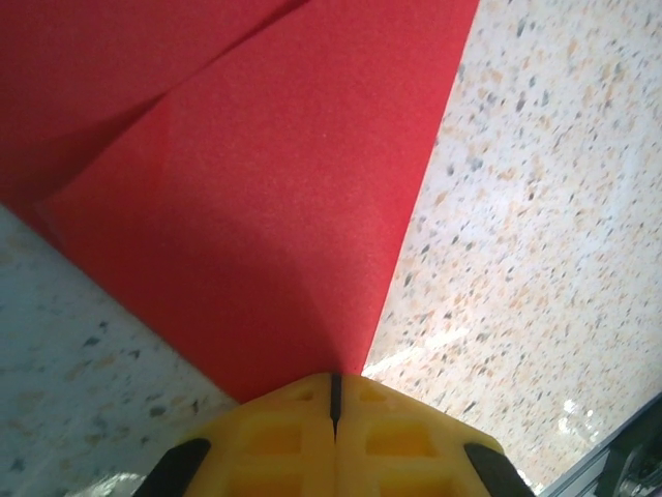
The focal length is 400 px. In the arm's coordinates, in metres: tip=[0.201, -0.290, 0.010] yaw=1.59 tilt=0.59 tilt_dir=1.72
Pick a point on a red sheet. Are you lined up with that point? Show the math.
Red sheet: at (242, 217)
Where the gripper would land: (334, 393)
Gap right in the picture ≈ -0.018 m
Gap up in the picture ≈ 0.046 m
Picture right, in the arm's axes = (cos(yaw), sin(yaw)) = (cos(1.59), sin(1.59)) = (-0.019, 1.000)
Picture up, in the arm's axes = (-sin(yaw), cos(yaw)) = (-1.000, -0.019)
Move = gap right × picture right + gap up × picture up = -0.018 × (-0.019, 1.000) + 0.046 × (-1.000, -0.019) = (-0.046, -0.019) m
Target = tip + move = (0.201, -0.290) + (-0.046, -0.019) = (0.155, -0.309) m
Length of the move = √((-0.046)² + (-0.019)²) = 0.050 m
Lined up (within 0.02 m)? 0.050 ≥ 0.02, so no
